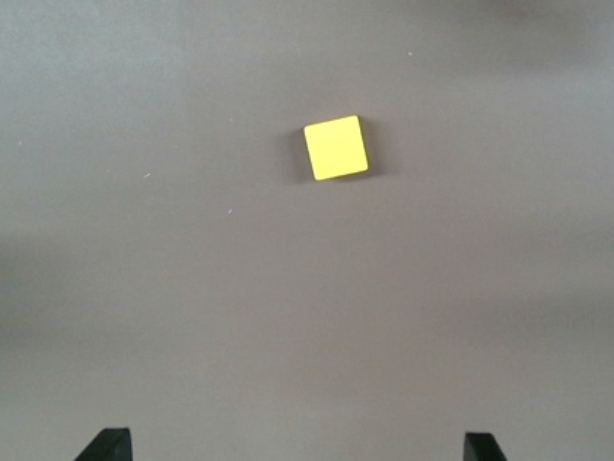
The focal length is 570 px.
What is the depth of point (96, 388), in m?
0.623
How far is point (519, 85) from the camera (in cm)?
53.5
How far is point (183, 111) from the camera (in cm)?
54.9
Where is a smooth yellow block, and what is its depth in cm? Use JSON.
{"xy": [334, 140], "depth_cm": 50.3}
